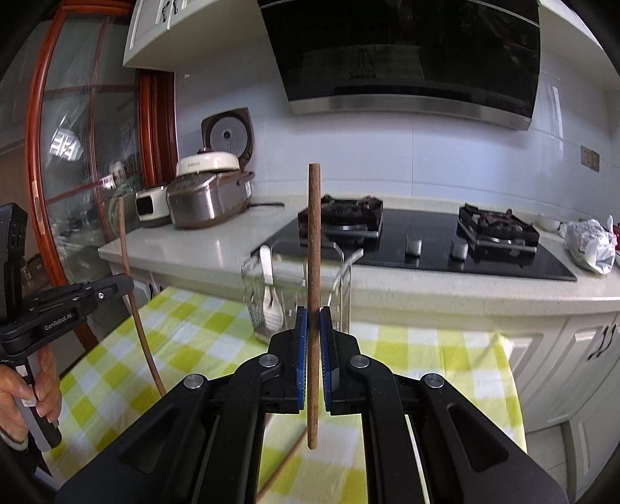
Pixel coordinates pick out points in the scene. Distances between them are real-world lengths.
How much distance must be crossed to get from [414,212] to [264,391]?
0.807 m

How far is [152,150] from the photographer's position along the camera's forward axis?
1003 mm

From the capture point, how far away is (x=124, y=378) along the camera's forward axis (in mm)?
295

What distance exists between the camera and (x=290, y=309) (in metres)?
0.325

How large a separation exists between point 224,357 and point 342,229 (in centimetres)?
40.2

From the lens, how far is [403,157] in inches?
31.32

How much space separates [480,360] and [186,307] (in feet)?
2.043

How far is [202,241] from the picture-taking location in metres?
0.644

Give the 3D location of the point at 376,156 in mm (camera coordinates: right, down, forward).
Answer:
(246, -379, 826)

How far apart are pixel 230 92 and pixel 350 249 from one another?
0.937 meters

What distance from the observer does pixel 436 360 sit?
0.327 m

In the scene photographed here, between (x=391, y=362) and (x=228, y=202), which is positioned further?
(x=228, y=202)

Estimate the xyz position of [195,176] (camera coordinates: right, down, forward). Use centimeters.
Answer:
(-38.2, -26.4, 69.6)

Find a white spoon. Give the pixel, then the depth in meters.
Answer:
(269, 287), 0.320 meters

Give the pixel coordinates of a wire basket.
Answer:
(340, 278)

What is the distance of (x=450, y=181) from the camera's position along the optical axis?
30.28 inches

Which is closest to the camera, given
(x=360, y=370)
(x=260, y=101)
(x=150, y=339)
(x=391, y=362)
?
(x=360, y=370)

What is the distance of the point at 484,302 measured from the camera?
318mm

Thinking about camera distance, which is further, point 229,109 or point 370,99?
point 229,109

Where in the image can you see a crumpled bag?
(588, 240)
